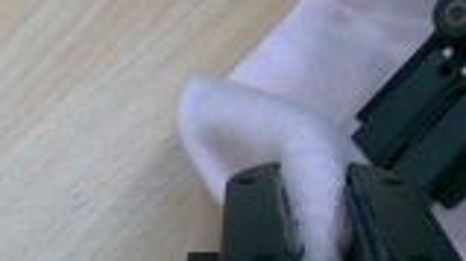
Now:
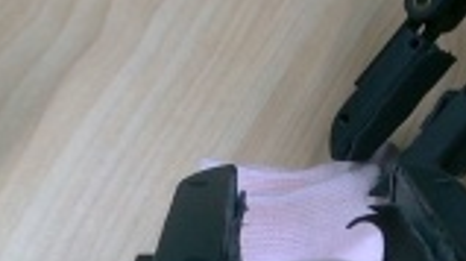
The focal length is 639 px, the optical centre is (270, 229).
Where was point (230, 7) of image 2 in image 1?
out of view
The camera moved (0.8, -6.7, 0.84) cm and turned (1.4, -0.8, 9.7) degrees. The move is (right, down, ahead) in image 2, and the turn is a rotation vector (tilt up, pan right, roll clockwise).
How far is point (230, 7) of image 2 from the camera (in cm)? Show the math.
In image 1: out of view, so can't triangulate
Depth: about 24.0 cm
